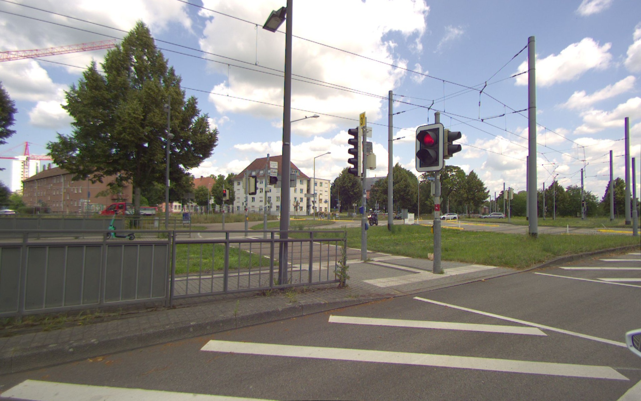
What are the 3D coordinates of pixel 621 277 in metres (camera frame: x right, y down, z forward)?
(6.31, 1.50, 6.95)

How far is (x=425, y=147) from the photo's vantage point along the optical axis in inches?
278

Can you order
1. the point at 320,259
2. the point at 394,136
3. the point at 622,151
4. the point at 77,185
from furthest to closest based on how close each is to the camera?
the point at 77,185 > the point at 622,151 > the point at 394,136 > the point at 320,259

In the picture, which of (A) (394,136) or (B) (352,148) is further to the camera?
(A) (394,136)

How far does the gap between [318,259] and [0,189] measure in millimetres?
95891

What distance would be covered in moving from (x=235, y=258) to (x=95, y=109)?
19.7m

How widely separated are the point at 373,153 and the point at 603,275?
236 inches

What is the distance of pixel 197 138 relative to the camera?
25794 mm

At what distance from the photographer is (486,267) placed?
7710mm

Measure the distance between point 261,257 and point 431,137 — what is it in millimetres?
5186

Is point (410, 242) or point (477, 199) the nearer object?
point (410, 242)

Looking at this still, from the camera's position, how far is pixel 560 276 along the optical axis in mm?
6882

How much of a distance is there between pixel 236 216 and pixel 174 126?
1890cm

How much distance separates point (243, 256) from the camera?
9.16 m

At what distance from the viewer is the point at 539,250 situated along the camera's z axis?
9012mm

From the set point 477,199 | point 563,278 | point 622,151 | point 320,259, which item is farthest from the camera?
point 477,199

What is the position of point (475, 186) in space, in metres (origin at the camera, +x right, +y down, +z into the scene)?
(36.39, -3.65, 78.47)

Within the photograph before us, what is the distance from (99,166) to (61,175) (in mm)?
68690

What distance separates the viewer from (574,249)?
9652mm

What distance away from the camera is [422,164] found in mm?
7286

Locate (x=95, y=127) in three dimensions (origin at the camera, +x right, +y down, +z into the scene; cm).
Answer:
(-1624, -517, 2347)

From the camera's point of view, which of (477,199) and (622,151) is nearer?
(622,151)

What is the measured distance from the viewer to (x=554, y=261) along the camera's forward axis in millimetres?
8590
